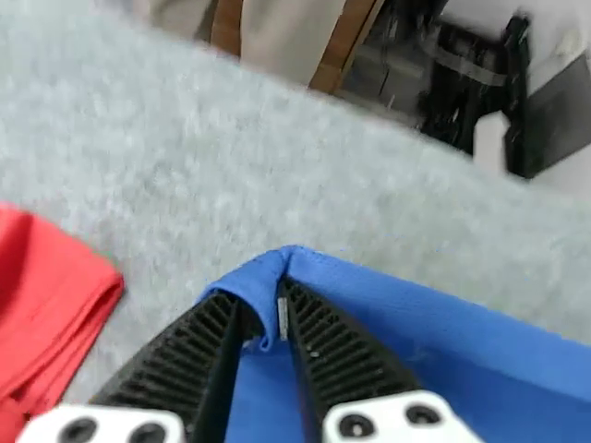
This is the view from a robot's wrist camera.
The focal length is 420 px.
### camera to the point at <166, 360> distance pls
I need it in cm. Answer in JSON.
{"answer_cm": 9.1}

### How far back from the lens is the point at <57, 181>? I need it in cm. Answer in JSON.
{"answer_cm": 24.0}

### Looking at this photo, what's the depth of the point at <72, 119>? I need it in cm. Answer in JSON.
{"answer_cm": 25.7}

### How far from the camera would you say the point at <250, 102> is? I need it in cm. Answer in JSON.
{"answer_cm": 28.2}

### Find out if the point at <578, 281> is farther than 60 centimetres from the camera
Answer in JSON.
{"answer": false}

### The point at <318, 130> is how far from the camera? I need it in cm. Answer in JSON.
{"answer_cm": 28.1}

